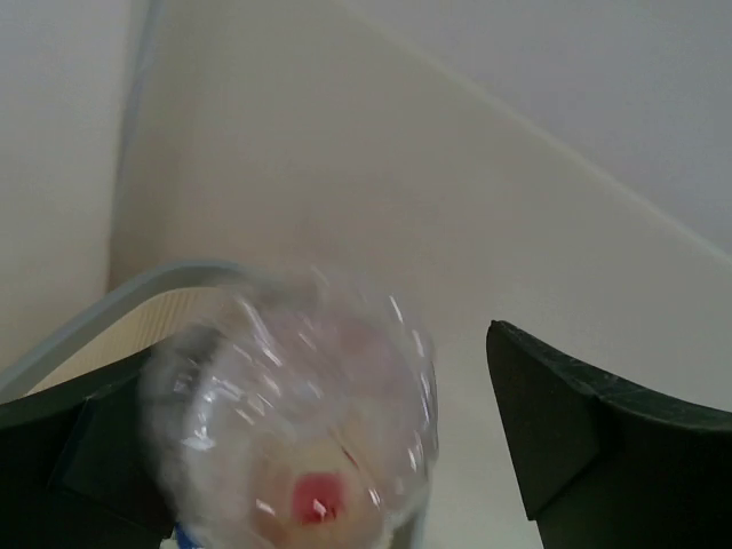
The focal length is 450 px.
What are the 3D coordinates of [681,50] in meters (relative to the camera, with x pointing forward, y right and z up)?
(0.265, 0.187, 0.138)

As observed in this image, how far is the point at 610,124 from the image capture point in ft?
0.954

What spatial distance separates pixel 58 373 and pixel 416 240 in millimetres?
250

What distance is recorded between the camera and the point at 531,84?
0.296 m

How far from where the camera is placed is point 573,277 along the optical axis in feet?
1.072

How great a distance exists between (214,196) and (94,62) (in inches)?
5.28

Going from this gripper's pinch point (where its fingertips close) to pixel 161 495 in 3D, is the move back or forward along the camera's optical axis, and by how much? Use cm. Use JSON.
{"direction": "back", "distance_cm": 4.0}

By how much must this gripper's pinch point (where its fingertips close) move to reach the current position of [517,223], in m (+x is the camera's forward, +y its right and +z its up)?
(0.176, 0.114, 0.058)

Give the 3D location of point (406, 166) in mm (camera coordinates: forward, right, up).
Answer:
(335, 28, 86)

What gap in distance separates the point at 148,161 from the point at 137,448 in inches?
14.02

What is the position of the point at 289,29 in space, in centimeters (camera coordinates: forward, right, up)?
(32.1, -5.7, 18.2)

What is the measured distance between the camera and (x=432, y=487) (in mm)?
456

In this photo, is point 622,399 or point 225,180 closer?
point 622,399

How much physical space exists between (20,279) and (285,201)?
0.678 ft

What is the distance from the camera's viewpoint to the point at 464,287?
0.354 m

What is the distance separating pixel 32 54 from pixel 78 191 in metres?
0.115

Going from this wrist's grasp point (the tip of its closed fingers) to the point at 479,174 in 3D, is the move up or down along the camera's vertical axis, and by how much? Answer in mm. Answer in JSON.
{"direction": "up", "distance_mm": 93}

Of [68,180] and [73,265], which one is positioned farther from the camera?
[73,265]

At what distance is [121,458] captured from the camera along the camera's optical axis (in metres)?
0.093

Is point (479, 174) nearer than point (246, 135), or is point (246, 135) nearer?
point (479, 174)

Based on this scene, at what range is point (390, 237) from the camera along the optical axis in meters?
0.359

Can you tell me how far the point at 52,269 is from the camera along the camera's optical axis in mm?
362

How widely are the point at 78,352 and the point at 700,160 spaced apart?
401 mm

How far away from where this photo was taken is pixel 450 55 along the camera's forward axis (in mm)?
303

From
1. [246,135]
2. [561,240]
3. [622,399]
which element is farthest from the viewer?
[246,135]

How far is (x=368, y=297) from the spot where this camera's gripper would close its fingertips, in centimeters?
23.5

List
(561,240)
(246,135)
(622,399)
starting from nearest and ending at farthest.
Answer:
(622,399)
(561,240)
(246,135)
